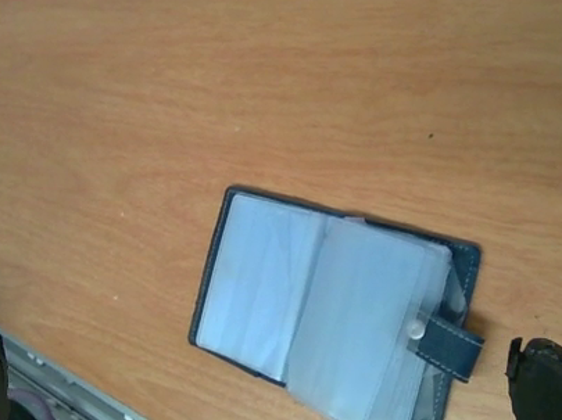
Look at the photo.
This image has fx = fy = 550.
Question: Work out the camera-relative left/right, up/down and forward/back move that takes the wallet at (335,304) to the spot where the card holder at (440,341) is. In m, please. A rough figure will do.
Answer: 0.04m right, 0.01m down and 0.03m back

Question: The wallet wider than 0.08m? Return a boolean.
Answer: true

